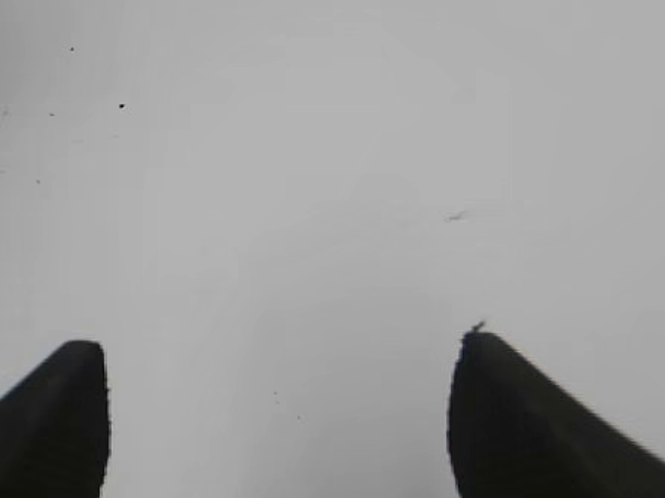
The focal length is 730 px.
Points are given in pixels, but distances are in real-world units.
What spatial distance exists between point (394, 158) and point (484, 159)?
0.049 meters

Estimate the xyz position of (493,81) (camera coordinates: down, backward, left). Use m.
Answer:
(-0.101, -0.446, -0.096)

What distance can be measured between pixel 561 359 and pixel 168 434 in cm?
18.4

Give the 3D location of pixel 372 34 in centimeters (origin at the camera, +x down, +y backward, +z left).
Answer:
(-13.7, -46.8, -2.5)

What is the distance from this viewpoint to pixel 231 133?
421 millimetres

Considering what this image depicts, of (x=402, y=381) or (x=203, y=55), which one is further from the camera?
(x=203, y=55)

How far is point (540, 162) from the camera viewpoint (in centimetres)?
41.2

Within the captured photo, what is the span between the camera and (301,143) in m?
0.417

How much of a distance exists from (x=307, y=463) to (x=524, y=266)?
14.8cm

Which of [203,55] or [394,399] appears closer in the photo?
[394,399]

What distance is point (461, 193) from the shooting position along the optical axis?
400 mm

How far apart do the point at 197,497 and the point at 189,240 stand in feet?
0.434

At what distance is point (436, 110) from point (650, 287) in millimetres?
151

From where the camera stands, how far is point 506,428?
9.9 cm

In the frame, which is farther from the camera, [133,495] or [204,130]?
[204,130]

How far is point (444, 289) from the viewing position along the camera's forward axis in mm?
368

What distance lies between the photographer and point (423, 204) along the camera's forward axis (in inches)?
15.58

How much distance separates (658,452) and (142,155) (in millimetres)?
298

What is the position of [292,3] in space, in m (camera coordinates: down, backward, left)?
(-0.163, -0.483, 0.027)

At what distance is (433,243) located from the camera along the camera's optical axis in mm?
382

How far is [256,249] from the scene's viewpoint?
378 millimetres
